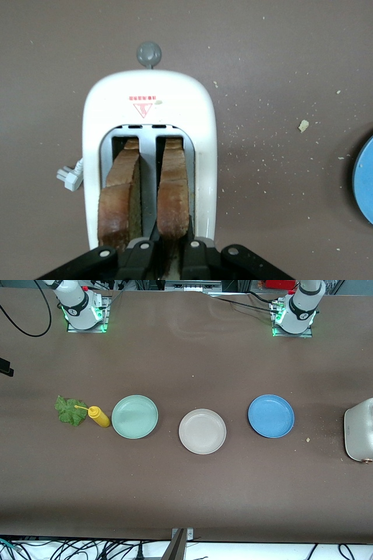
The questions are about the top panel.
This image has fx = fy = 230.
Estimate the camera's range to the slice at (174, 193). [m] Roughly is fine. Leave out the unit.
0.14
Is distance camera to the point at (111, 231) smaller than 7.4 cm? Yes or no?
No
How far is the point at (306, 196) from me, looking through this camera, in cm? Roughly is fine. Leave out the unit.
38
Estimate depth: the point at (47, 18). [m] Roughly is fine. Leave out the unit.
0.35
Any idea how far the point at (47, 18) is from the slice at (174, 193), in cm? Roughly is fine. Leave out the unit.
37
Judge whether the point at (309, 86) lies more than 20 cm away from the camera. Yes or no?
Yes
